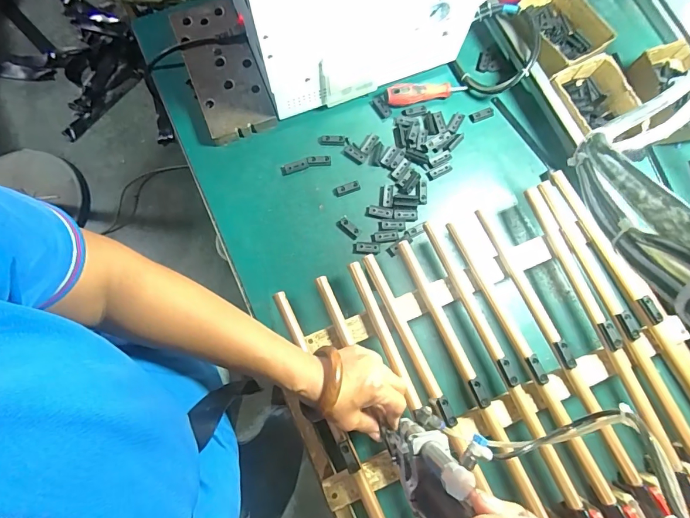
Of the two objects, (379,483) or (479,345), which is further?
(479,345)

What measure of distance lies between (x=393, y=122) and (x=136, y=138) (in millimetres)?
1313

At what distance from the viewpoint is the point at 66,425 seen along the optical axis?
0.211 m

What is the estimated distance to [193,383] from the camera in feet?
1.365

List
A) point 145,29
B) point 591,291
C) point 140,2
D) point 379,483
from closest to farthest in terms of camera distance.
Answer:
point 379,483 < point 591,291 < point 145,29 < point 140,2

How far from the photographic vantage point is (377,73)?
58.0 cm

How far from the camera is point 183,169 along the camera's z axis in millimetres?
1489

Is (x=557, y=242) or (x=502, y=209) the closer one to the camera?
(x=557, y=242)

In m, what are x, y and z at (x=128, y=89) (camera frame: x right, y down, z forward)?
(-0.899, -0.703, 1.605)

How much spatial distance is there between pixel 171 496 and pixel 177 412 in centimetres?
7.5

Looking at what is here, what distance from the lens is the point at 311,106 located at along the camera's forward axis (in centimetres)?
59.8

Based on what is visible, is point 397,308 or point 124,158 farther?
point 124,158

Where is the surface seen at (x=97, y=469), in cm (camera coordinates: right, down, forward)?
(-14.2, 12.0, 22.4)

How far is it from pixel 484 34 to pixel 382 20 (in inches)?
10.15

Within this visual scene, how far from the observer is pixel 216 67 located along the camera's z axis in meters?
0.612

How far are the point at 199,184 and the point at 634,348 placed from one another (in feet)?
2.127

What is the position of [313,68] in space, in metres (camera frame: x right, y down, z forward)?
(-0.042, -0.253, 0.517)

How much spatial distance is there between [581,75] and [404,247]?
409mm

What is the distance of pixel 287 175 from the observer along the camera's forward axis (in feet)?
1.973

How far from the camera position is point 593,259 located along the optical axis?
52.8cm

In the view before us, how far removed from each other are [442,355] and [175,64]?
0.616 meters

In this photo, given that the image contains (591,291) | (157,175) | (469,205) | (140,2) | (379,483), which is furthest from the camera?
(157,175)

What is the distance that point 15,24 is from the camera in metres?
1.696
